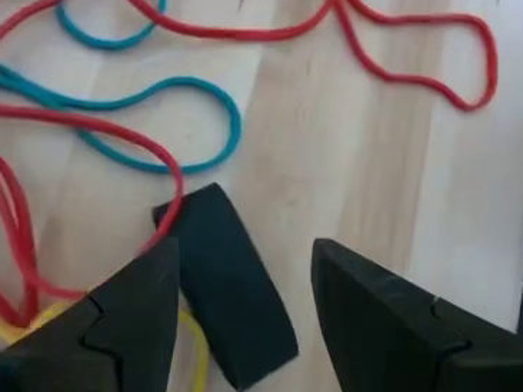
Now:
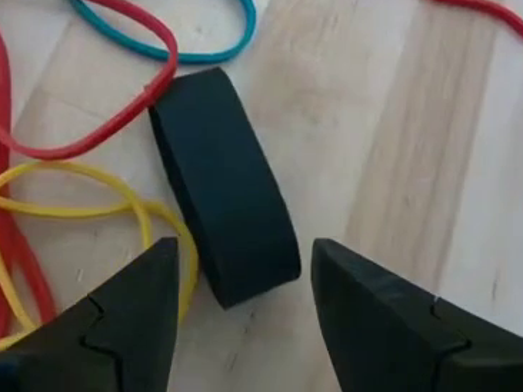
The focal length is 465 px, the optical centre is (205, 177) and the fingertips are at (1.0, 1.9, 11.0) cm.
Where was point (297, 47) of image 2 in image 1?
[276, 140]
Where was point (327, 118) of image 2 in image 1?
[304, 200]
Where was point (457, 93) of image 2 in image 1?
[405, 162]
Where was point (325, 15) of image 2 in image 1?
[296, 106]
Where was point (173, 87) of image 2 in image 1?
[180, 211]
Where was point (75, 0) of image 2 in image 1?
[79, 130]
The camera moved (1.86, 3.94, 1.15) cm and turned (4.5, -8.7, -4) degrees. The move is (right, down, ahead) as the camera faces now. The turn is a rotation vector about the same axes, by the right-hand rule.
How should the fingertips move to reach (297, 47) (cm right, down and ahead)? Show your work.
Match in image 1: (276, 140)
Lens distortion: small
Without the rotation = (276, 140) rotated by (-4.5, 8.7, 4) degrees = (351, 184)
Disparity in y = 184 - 47 = 137 px
Pixels from centre = 184 - 177 = 7 px
Depth = (focal length * move down - pixels from centre * move ahead) / disparity = (465 * 3.94 - 7 * 1.15) / 137 = (1832.1 - 8.05) / 137 = 1824.05 / 137 = 13.3 cm
Right of the camera = (x - centre x) * depth / focal length = (297 - 205) * 13.3 / 465 = 2.6 cm
Down from the camera = (y - centre y) * depth / focal length = (47 - 177) * 13.3 / 465 = -3.7 cm
Offset = (right, down, depth) - fingertips = (2.6, -3.7, 13.3) - (1.0, 1.9, 11.0) = (1.6, -5.6, 2.3) cm
Between the fingers? no
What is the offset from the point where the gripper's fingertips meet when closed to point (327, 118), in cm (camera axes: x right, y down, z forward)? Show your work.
Match in image 1: (304, 200)
Lens distortion: small
Without the rotation = (304, 200) rotated by (-4.5, 8.7, 4) degrees = (379, 249)
Disparity in y = 249 - 118 = 131 px
Pixels from centre = 249 - 177 = 72 px
Depth = (focal length * move down - pixels from centre * move ahead) / disparity = (465 * 3.94 - 72 * 1.15) / 131 = (1832.1 - 82.8) / 131 = 1749.3 / 131 = 13.4 cm
Right of the camera = (x - centre x) * depth / focal length = (327 - 205) * 13.4 / 465 = 3.5 cm
Down from the camera = (y - centre y) * depth / focal length = (118 - 177) * 13.4 / 465 = -1.7 cm
Offset = (right, down, depth) - fingertips = (3.5, -1.7, 13.4) - (1.0, 1.9, 11.0) = (2.5, -3.6, 2.4) cm
Between the fingers? no
